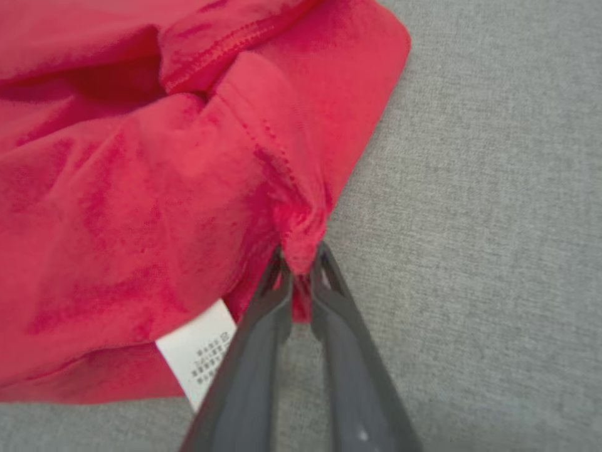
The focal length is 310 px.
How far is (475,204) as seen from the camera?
126 mm

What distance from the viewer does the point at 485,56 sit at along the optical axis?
0.520 feet

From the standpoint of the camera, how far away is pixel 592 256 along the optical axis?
4.53 inches

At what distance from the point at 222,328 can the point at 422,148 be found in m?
0.11

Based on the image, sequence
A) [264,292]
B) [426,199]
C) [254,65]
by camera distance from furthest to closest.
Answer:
1. [426,199]
2. [254,65]
3. [264,292]

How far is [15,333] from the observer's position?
0.10 metres

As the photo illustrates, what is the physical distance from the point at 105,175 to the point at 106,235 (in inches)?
0.80

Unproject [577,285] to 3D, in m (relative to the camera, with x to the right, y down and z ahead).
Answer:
(0.100, 0.022, 0.112)

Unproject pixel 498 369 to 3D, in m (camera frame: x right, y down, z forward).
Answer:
(0.067, 0.048, 0.105)

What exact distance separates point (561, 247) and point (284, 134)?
0.368ft

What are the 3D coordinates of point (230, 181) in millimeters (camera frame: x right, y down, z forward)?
(-20, -13, 88)

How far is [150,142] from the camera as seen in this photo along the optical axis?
0.10 metres

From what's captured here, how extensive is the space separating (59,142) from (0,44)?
5.6cm

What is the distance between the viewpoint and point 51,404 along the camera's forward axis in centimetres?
11.3

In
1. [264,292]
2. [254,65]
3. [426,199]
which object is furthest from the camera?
[426,199]

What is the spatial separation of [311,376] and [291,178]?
0.228ft

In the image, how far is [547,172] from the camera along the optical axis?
5.08 inches

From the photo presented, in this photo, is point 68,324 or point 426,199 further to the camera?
point 426,199

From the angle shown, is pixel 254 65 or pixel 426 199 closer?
pixel 254 65

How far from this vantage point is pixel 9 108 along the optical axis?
0.13 meters

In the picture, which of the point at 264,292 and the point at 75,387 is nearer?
the point at 264,292

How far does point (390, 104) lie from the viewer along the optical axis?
149 millimetres

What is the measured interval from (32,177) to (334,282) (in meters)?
0.12
